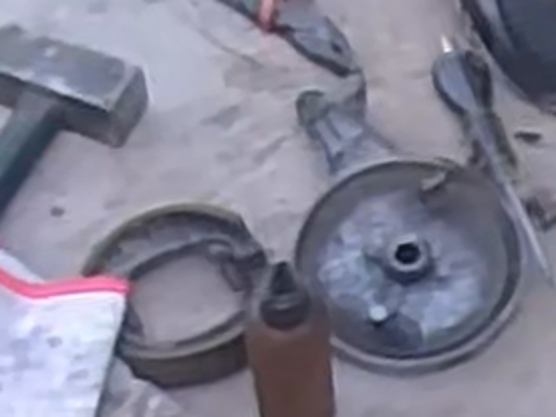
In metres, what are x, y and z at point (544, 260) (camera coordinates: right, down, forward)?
(0.144, 0.028, 0.787)

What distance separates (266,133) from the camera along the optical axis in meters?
0.862

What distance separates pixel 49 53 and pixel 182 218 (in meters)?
0.129

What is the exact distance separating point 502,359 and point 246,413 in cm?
13.9

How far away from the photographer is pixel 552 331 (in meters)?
0.777

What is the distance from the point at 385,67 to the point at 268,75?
0.228 ft

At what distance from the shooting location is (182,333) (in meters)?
0.787

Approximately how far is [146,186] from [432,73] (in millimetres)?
180

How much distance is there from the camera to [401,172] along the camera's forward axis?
80.9 centimetres

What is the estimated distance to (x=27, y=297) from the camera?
76.8 cm

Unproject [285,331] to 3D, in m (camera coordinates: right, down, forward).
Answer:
(0.003, 0.056, 0.673)

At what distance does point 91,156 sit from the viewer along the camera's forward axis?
2.784ft

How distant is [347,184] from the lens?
2.682ft

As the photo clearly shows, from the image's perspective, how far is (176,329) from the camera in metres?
0.788

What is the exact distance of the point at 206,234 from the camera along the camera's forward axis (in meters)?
0.795

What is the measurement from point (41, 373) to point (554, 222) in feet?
0.938

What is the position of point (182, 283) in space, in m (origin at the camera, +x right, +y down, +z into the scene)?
(-0.051, 0.040, 0.800)

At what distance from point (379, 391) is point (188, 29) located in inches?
10.33
